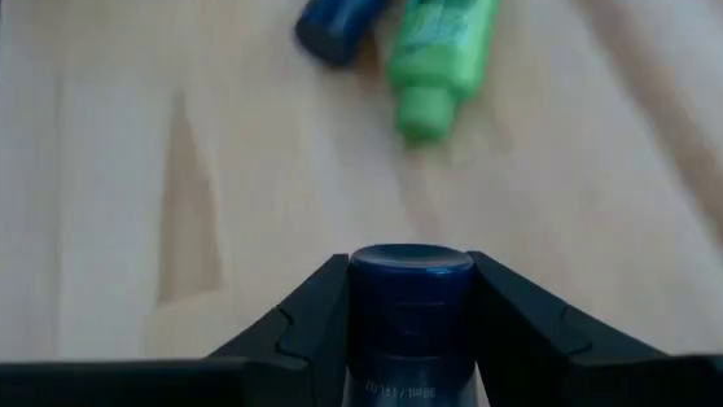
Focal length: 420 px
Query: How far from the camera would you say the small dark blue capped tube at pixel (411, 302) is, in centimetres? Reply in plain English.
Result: The camera sees the small dark blue capped tube at pixel (411, 302) at a depth of 8.6 centimetres.
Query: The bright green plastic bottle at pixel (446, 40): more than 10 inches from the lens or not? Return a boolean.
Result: False
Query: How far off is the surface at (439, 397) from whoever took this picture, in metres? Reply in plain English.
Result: The estimated depth of the surface at (439, 397) from the camera is 0.086 metres.
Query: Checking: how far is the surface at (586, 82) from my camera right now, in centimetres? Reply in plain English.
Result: From where the picture was taken, the surface at (586, 82) is about 16.7 centimetres away.
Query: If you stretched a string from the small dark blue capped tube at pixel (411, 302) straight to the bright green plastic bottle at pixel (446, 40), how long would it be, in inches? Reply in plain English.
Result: The actual distance between the small dark blue capped tube at pixel (411, 302) and the bright green plastic bottle at pixel (446, 40) is close to 4.5 inches.
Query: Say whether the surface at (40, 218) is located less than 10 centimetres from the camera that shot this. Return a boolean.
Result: False
